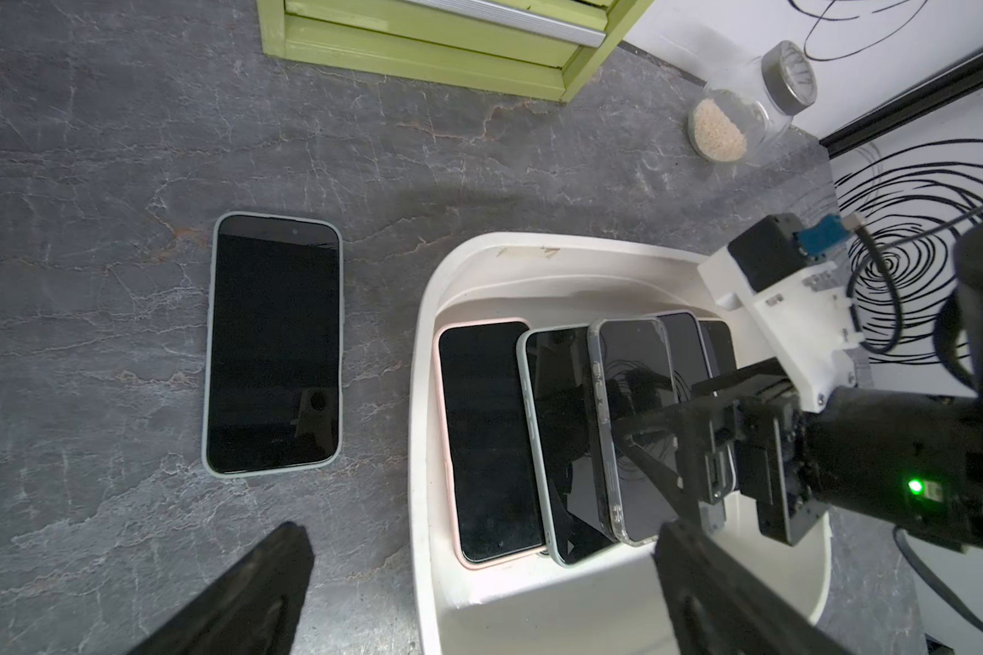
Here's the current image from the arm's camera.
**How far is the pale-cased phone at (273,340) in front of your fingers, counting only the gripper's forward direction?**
The pale-cased phone at (273,340): 14.2 centimetres.

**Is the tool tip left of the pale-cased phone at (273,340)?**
no

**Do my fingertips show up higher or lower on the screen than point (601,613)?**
The fingertips are higher in the picture.

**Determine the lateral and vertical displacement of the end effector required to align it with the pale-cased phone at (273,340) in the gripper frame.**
Go 13.0 centimetres left and 2.5 centimetres down.

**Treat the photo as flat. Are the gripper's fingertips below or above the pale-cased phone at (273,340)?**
The gripper's fingertips appear below the pale-cased phone at (273,340) in the photo.

